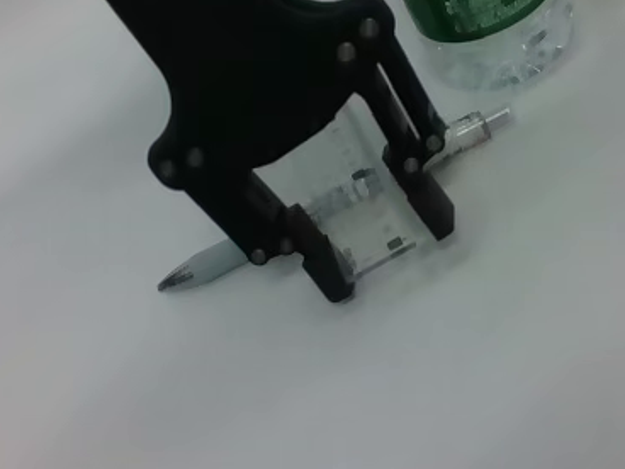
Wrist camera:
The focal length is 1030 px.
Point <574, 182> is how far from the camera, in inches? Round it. It's about 13 in away.
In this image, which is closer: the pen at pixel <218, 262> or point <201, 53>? I'd say point <201, 53>.
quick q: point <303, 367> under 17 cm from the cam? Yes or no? no
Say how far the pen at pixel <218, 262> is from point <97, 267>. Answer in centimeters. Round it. I'd say 7 cm.
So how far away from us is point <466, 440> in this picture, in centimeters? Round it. It's about 29 cm away.
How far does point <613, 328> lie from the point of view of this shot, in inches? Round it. Roughly 12 in from the viewpoint.
